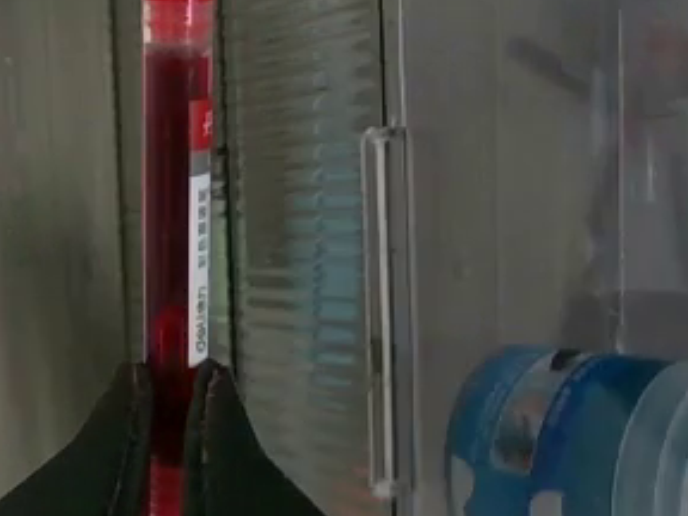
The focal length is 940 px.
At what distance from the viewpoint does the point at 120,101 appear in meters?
0.317

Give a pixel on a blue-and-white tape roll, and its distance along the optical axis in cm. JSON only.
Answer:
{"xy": [624, 471], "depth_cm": 23.4}

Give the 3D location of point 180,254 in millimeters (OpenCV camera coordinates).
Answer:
(-22, 0, 124)

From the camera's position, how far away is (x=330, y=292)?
7.66 inches

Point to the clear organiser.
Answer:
(576, 53)

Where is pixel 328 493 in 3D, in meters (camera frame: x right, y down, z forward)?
(-0.004, 0.050, 0.200)

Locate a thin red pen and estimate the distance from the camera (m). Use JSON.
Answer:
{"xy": [177, 173], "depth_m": 0.121}

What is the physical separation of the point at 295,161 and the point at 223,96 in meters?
0.029

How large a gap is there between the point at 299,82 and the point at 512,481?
0.402ft

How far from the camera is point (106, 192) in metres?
0.314

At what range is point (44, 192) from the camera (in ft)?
0.982

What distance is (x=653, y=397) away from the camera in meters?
0.242

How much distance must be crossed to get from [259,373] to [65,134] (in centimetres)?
13.4

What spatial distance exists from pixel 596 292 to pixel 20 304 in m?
0.193

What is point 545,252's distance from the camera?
316 millimetres

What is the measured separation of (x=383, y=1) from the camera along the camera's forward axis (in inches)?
7.05

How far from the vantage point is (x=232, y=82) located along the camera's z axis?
21.3cm
